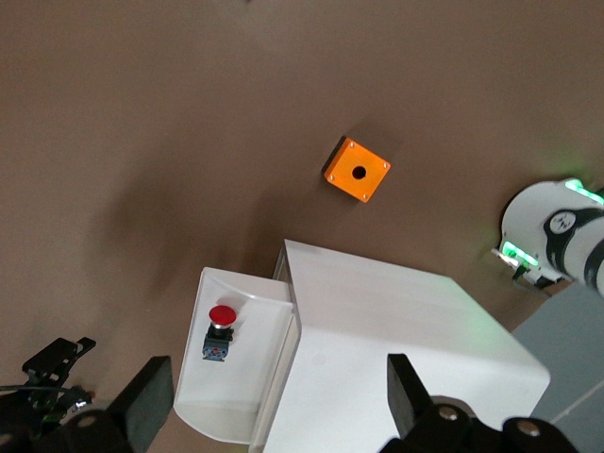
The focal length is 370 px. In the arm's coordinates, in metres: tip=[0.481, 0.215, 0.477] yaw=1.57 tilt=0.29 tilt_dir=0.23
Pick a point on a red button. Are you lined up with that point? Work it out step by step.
Red button: at (223, 315)
Where the gripper would land: (274, 151)
Error right in the picture ≈ -0.080 m
Error up in the picture ≈ -0.193 m
Picture right, in the arm's axes = (cos(yaw), sin(yaw)) = (cos(1.57), sin(1.57)) = (0.001, 1.000)
Picture up, in the arm's axes = (-sin(yaw), cos(yaw)) = (-1.000, 0.001)
Move = error right × picture right + error up × picture up = -0.080 × (0.001, 1.000) + (-0.193) × (-1.000, 0.001) = (0.193, -0.080) m
Target = tip + move = (0.481, 0.215) + (0.193, -0.080) = (0.674, 0.135) m
Distance to move = √(0.193² + (-0.080)²) = 0.209 m
Lined up (within 0.02 m)? 0.209 ≥ 0.02, so no
